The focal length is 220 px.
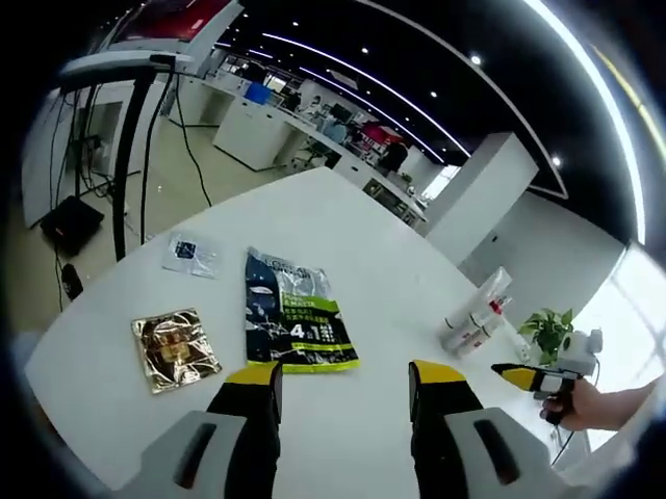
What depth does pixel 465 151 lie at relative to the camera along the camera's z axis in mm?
3792

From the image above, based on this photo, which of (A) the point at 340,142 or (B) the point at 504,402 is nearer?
(B) the point at 504,402

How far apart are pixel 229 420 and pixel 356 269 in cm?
35.4

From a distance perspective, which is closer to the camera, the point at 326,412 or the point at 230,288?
the point at 326,412

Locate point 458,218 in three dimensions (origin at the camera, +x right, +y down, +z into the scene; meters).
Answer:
(1.462, -0.575, 2.481)

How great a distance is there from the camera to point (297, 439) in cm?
13.0

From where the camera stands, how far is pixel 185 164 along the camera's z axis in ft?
5.082

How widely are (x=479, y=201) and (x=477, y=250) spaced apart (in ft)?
4.172

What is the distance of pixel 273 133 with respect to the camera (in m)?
2.028

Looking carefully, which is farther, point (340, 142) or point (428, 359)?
point (340, 142)

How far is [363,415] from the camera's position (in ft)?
0.595

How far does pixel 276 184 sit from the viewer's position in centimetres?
47.3

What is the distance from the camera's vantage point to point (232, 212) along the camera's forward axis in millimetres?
294

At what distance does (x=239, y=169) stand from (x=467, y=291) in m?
2.447

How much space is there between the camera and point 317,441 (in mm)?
137

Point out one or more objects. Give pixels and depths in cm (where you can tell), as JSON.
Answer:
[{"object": "small white sachet", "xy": [191, 254], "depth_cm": 19.7}, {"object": "small potted plant", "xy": [548, 331]}, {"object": "gold sachet", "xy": [174, 350], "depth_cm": 12.2}]

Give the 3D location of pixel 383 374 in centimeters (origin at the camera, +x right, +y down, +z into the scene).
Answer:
(4.9, 13.4, 24.1)

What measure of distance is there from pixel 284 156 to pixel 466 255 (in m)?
2.902
